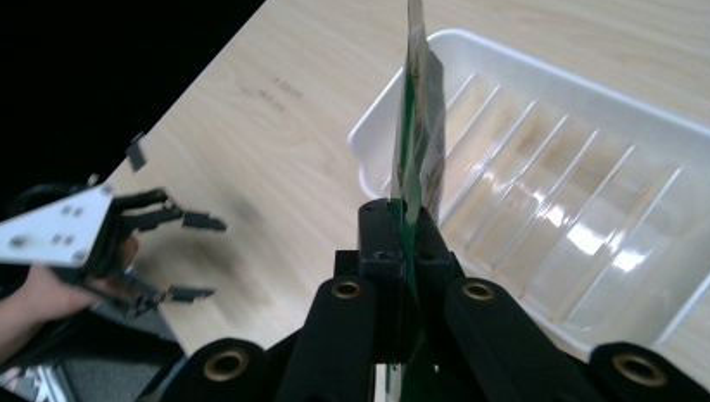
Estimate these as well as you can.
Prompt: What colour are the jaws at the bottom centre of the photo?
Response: The jaws are black.

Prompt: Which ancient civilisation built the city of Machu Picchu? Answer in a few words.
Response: The Inca civilisation

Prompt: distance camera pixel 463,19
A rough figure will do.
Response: 0.40 m.

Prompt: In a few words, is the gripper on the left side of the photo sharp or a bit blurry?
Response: A bit blurry

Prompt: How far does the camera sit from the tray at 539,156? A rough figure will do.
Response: 0.32 m.

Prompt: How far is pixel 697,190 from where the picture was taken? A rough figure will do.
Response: 0.25 m.

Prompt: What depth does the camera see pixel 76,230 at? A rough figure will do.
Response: 0.28 m.

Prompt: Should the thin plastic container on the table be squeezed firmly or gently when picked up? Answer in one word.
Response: Gently

